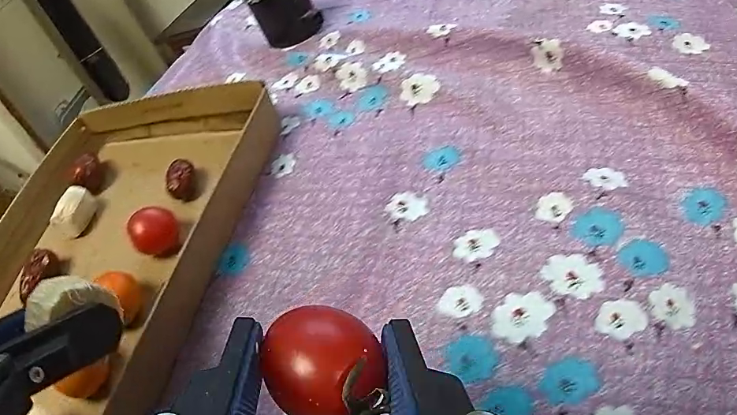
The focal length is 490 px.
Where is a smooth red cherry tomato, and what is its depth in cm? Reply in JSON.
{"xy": [307, 353], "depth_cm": 10.8}
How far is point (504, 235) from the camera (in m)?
0.211
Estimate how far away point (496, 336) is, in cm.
18.1
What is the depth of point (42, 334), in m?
0.133
